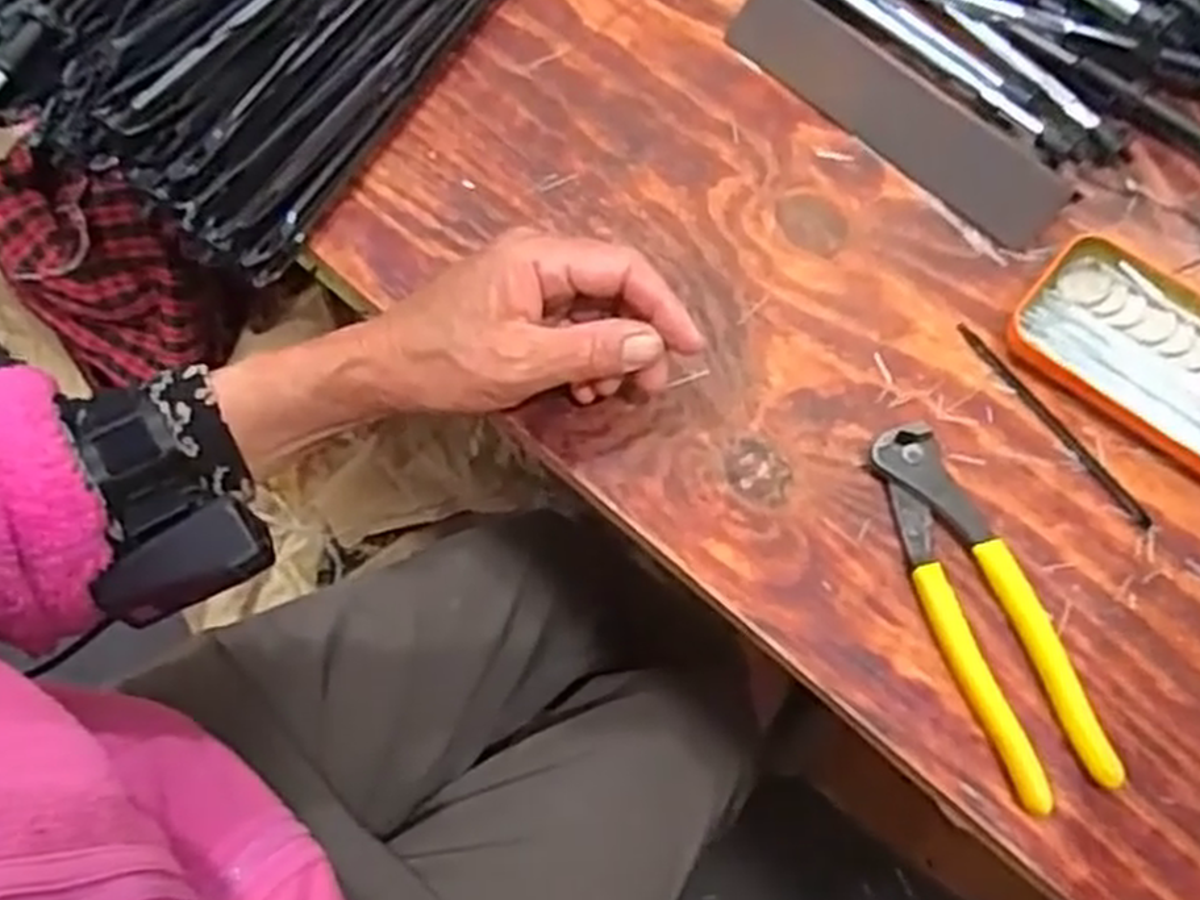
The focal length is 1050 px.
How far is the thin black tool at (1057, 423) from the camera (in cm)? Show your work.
Edge pixels: (961, 324), (1150, 528)
Physical size parallel to the image plane ≈ 12.6 cm
Size in pixels = √((1150 - 961)² + (528 - 324)²) = 278 px
Depth = focal length × physical size / size in pixels = 1050 × 12.6 / 278 = 47.6 cm
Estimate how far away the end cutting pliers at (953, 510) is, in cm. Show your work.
Edge pixels: (918, 423), (1104, 790)
Physical size parallel to the image plane ≈ 17.0 cm
Size in pixels = √((1104 - 918)² + (790 - 423)²) = 411 px
Depth = focal length × physical size / size in pixels = 1050 × 17.0 / 411 = 43.4 cm
